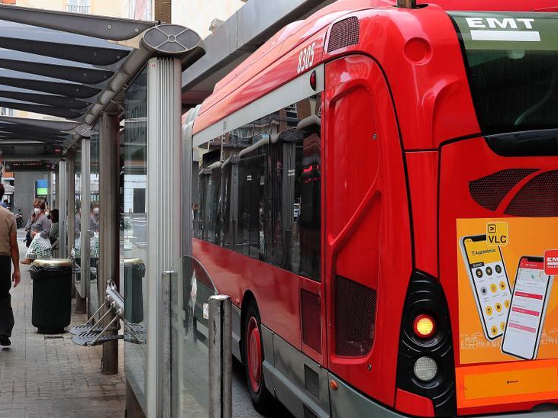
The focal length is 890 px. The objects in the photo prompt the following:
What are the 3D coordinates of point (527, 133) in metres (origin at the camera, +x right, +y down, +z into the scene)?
(1.20, -0.36, 4.30)

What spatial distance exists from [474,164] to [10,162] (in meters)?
14.9

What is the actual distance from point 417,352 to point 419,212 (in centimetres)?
65

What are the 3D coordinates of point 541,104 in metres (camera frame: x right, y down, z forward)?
(1.30, -0.52, 4.40)

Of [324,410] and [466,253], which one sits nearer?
[466,253]

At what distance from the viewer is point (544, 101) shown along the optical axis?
173 inches

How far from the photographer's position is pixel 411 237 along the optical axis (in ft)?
13.6

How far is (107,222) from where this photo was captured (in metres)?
8.42

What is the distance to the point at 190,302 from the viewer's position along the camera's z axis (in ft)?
16.2

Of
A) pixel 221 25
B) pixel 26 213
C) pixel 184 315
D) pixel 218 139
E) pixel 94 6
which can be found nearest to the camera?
pixel 184 315

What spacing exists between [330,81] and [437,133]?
875 millimetres

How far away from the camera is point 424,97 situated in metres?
4.16

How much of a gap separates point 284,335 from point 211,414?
167 cm

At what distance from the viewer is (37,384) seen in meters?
7.91

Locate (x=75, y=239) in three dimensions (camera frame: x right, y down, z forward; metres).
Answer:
(-3.22, 0.49, 14.16)

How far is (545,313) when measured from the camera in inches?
168

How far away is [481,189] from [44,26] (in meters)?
2.65

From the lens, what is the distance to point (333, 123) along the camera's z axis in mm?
4766

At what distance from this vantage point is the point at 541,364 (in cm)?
426

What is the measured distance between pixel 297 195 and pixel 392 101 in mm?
1502

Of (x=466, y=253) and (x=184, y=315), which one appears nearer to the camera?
(x=466, y=253)

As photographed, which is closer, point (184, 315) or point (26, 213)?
point (184, 315)

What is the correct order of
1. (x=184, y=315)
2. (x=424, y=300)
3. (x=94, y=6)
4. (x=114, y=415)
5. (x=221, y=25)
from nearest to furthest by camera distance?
1. (x=424, y=300)
2. (x=184, y=315)
3. (x=114, y=415)
4. (x=221, y=25)
5. (x=94, y=6)
